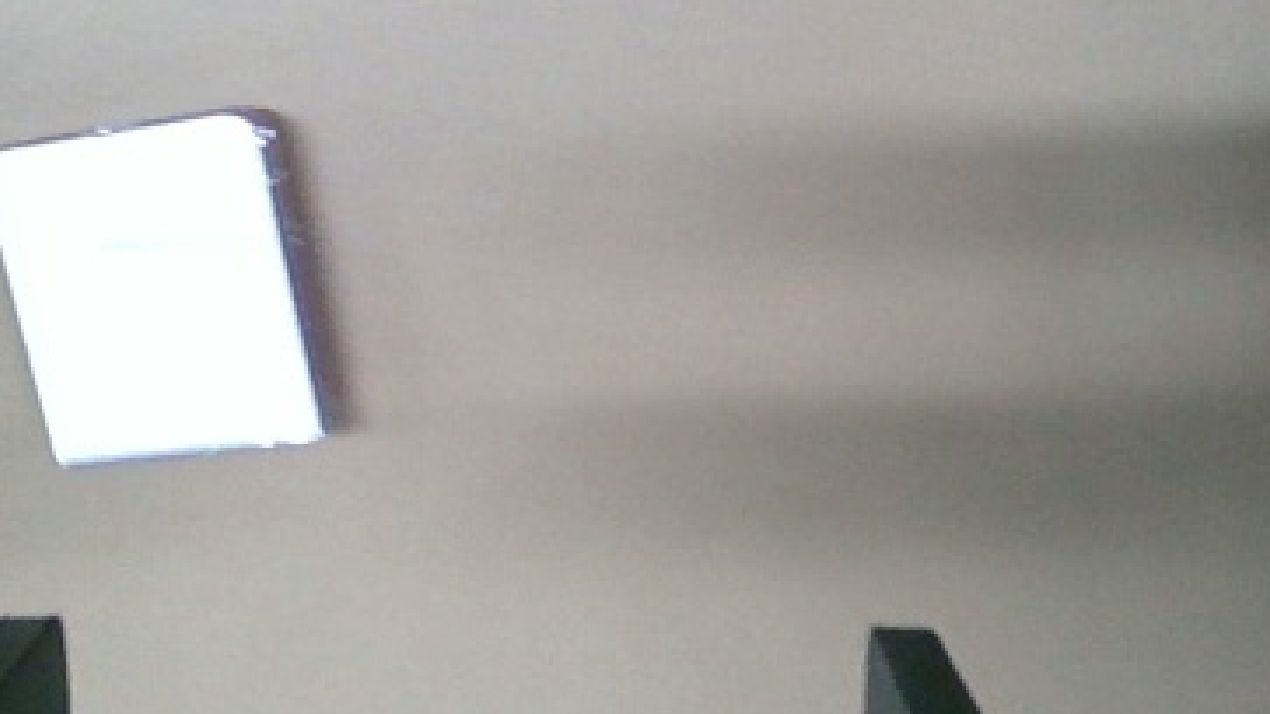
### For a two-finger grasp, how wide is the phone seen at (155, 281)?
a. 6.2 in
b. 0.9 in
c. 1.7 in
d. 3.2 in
d

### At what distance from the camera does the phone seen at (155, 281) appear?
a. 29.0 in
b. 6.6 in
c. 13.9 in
c

